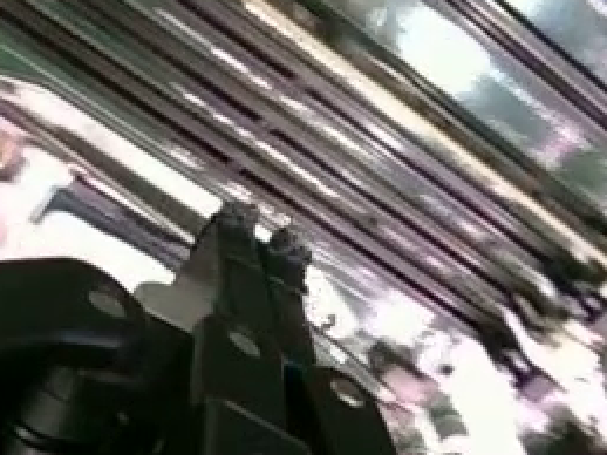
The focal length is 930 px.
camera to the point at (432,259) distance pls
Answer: 8.1 inches, roughly.
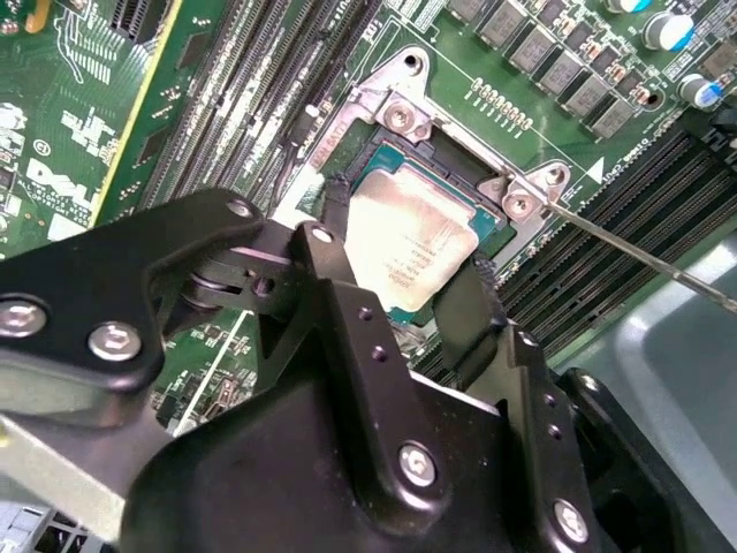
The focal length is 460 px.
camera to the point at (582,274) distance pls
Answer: 6.3 inches, roughly.
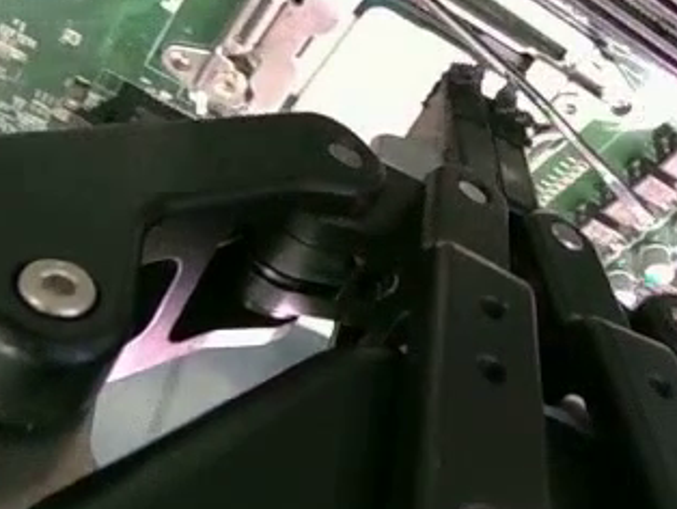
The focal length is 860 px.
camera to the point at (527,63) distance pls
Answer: 7.5 inches, roughly.
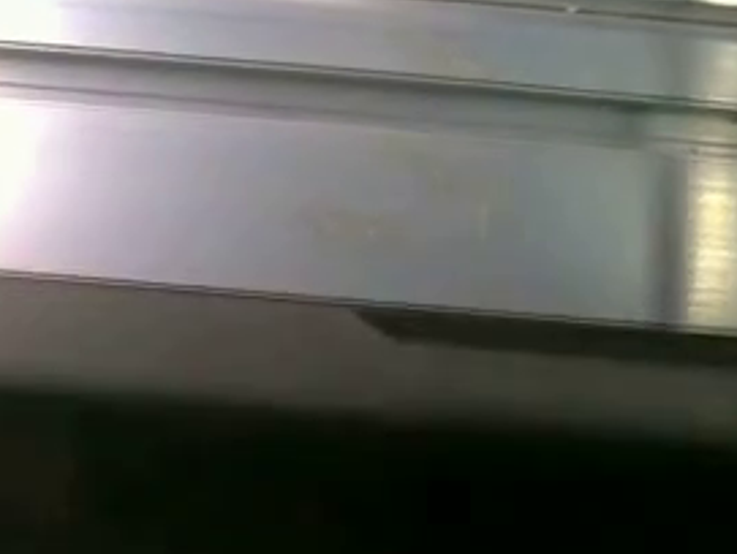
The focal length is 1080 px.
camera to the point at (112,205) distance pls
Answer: 7.7 inches, roughly.
